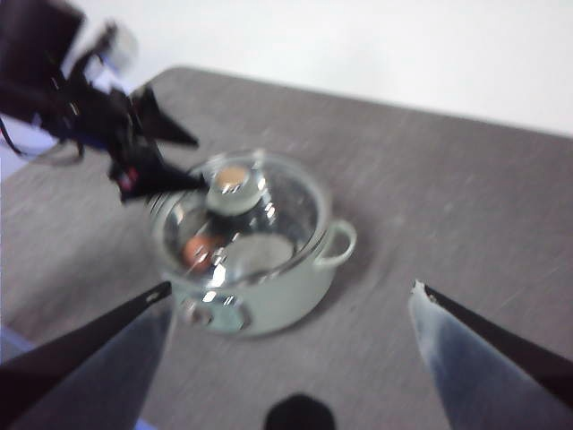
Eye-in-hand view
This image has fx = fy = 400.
The horizontal offset in the image from the tool tip to the pot at (269, 305) is 2.7 cm to the left.
Depth-wise, along the approach, the pot at (269, 305) lies in front of the fingers by 28.7 cm.
In the tool frame, the up-or-down offset from the tool line to the pot at (269, 305) is 19.9 cm down.
